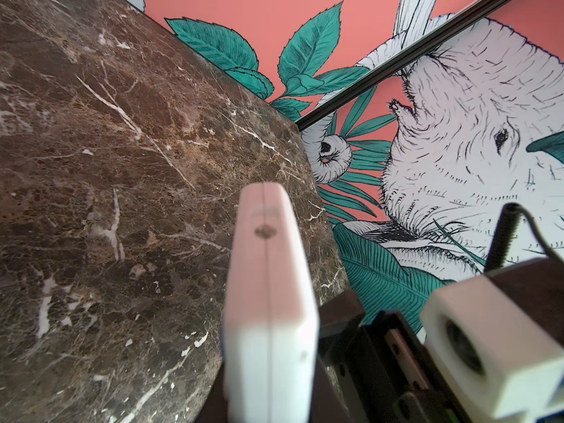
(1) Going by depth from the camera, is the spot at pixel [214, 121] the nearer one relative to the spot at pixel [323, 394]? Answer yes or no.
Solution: no
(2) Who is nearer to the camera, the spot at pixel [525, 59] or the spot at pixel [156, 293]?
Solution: the spot at pixel [156, 293]
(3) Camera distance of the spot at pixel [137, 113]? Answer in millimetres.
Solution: 290 millimetres
